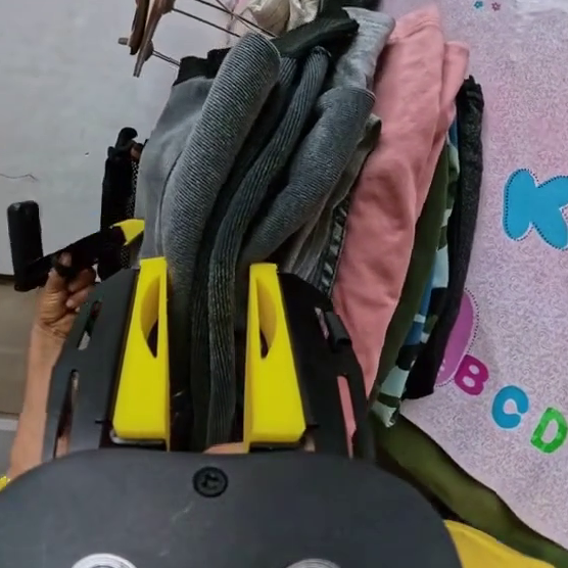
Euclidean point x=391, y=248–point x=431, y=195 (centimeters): 7.6
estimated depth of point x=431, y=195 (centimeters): 26.2
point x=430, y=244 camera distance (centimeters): 27.5
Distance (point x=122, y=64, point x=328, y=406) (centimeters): 168.8
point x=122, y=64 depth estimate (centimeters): 102.4
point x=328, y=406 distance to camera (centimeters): 7.2
